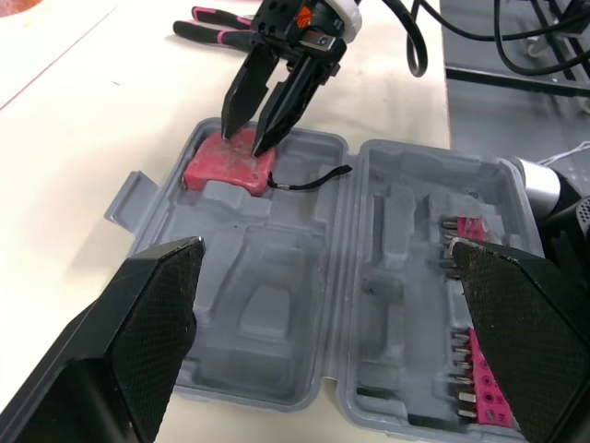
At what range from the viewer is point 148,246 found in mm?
226

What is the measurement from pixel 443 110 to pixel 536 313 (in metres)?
0.317

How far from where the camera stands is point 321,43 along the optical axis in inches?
8.63

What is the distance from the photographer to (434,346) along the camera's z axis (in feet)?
0.653

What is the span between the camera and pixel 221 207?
0.249m

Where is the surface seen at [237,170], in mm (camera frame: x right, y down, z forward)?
(-42, -35, 255)

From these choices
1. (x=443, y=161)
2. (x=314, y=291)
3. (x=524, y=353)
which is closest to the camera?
(x=524, y=353)

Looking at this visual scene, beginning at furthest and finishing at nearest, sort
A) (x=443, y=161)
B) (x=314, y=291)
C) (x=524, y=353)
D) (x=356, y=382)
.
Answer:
(x=443, y=161)
(x=314, y=291)
(x=356, y=382)
(x=524, y=353)

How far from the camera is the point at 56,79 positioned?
36.4cm

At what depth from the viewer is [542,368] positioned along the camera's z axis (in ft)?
0.217

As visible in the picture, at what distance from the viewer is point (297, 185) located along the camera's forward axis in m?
0.258

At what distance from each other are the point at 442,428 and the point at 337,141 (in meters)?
0.197

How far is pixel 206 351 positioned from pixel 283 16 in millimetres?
206

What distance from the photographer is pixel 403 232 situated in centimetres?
23.7

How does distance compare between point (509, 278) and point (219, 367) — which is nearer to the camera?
point (509, 278)

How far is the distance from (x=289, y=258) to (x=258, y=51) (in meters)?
0.144

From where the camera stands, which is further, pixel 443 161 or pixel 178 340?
pixel 443 161

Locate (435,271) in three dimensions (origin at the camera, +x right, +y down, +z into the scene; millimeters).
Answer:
(86, 32, 225)

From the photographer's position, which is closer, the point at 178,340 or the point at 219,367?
the point at 178,340

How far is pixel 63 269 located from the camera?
0.227m

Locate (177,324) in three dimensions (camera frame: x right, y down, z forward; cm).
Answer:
(-2.7, 2.3, 8.0)

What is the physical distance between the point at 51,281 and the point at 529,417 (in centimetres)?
25.0
